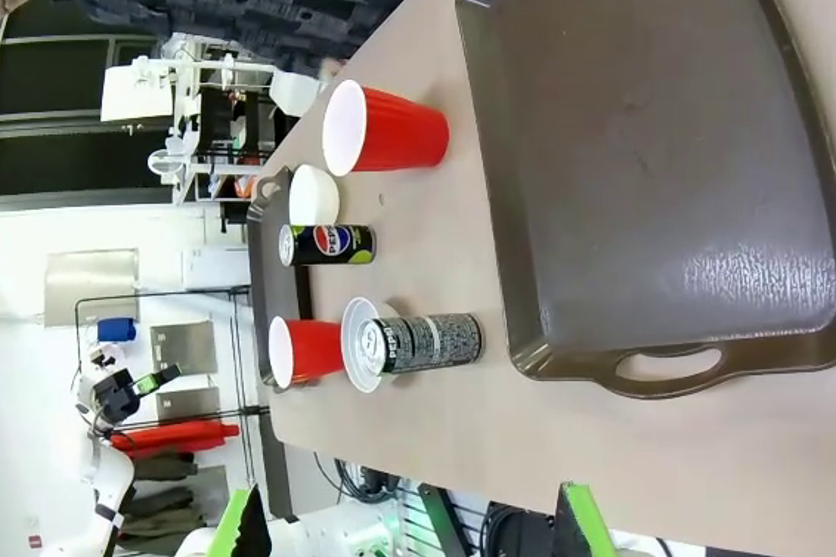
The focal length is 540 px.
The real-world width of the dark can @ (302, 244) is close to 4.6 cm.
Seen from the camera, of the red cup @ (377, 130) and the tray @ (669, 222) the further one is the red cup.
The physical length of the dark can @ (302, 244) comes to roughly 12.1 cm.
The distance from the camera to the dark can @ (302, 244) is 63.0 cm.
